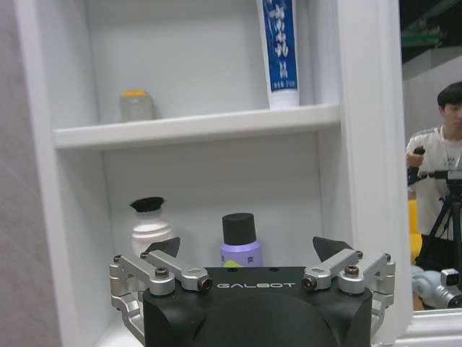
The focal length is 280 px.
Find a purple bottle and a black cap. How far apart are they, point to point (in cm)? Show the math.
Purple bottle: at (241, 249), depth ~ 28.5 cm
Black cap: at (238, 224), depth ~ 28.7 cm
Gap in the image plane ~ 2.4 cm
Depth gap = 28.7 - 28.5 = 0.2 cm
Distance = sqrt(gap in the image plane**2 + depth gap**2) = sqrt(2.4**2 + 0.2**2) = 2.4 cm
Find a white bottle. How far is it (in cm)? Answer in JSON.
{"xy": [153, 229], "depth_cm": 27.9}
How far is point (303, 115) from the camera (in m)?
0.248
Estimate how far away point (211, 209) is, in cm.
35.5
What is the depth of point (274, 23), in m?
0.286
